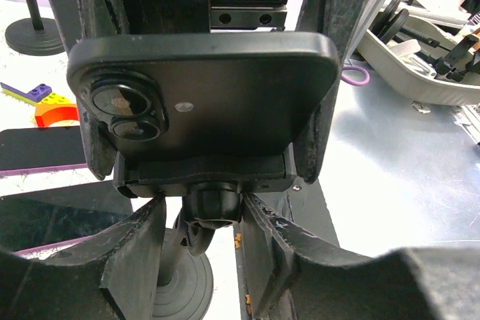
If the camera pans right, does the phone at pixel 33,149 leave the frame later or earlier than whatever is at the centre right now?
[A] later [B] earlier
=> B
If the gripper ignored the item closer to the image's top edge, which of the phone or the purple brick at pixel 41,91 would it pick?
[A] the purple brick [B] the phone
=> B
